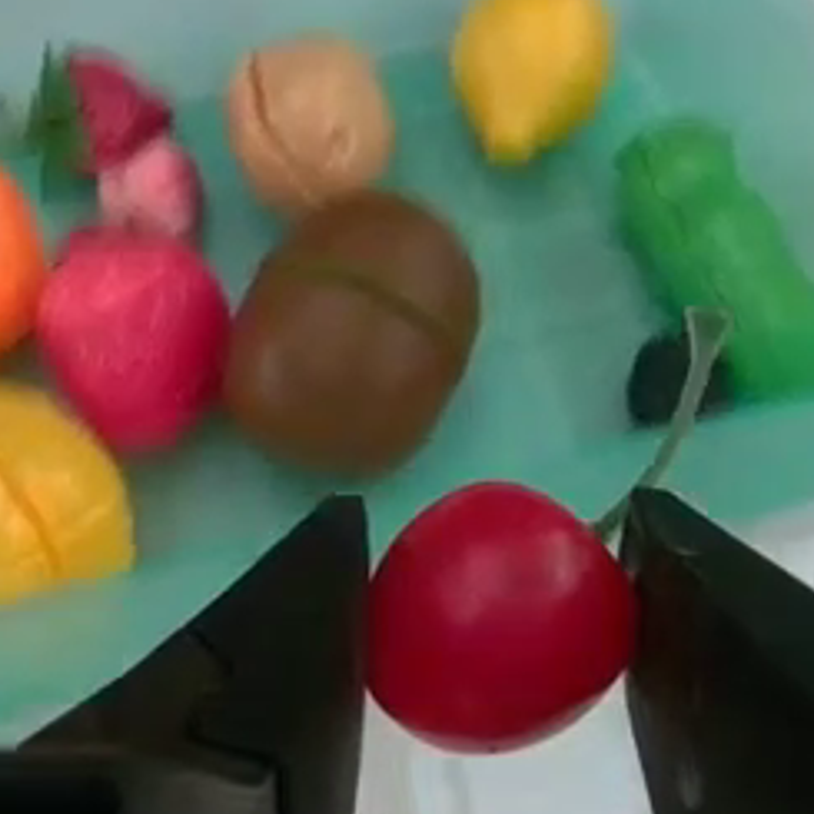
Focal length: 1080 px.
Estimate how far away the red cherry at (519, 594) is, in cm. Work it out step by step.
Physical span: about 2.4 cm
Endpoints: (396, 717), (587, 527)
Span in pixels = sqrt((587 - 396)^2 + (717 - 527)^2) = 269 px
Depth = focal length * physical span / span in pixels = 1080 * 2.4 / 269 = 9.6 cm
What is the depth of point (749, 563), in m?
0.086
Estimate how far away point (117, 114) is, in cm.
28.4
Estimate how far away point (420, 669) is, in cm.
9.3
